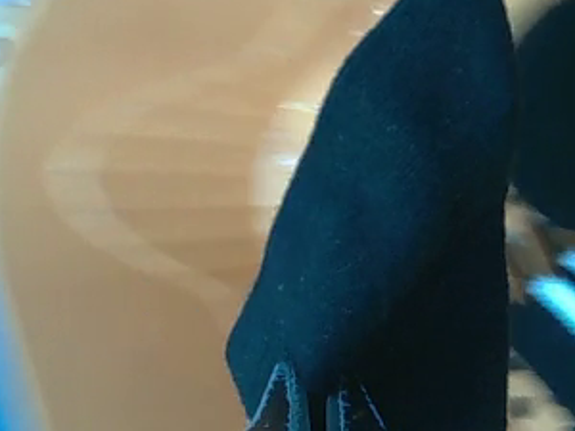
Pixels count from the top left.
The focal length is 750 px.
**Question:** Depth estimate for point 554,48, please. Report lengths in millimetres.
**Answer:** About 270 mm.

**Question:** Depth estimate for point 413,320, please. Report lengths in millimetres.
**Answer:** About 136 mm.

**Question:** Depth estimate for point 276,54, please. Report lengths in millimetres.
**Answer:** About 329 mm.

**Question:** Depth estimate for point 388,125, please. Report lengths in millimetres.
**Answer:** About 135 mm.

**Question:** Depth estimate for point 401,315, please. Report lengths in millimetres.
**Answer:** About 132 mm.

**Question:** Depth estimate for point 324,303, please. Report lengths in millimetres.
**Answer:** About 131 mm.

